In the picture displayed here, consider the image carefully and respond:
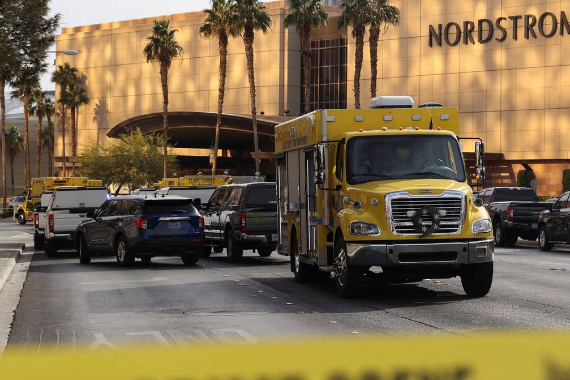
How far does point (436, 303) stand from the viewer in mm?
17542

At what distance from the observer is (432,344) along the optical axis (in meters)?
3.27

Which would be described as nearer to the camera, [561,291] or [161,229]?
[561,291]

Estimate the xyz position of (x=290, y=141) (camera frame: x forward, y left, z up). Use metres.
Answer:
(21.99, -0.11, 0.97)

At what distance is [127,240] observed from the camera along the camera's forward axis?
2817 centimetres

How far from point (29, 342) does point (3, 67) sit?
46.2ft

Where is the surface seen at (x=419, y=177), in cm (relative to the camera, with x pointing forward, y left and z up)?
(1840, -225, 21)

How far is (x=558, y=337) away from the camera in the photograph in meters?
3.38

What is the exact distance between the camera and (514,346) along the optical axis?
3.31 m

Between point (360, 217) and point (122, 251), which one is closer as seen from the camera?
point (360, 217)

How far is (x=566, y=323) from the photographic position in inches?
570

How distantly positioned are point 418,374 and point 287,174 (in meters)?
19.3

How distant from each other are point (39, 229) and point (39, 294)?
16366 millimetres

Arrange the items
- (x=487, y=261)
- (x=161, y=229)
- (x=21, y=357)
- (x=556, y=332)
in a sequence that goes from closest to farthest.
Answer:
(x=21, y=357) < (x=556, y=332) < (x=487, y=261) < (x=161, y=229)

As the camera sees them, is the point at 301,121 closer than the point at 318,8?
Yes

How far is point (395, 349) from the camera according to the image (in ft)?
10.4

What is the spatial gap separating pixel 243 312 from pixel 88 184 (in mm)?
20030

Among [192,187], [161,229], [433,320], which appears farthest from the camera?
[192,187]

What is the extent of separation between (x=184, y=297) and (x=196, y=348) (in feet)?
54.9

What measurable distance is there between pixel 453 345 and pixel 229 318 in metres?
12.7

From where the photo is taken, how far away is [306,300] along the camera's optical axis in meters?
18.5

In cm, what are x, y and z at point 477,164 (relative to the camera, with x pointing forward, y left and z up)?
(1892, -332, 44)

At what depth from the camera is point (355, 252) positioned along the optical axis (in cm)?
1755
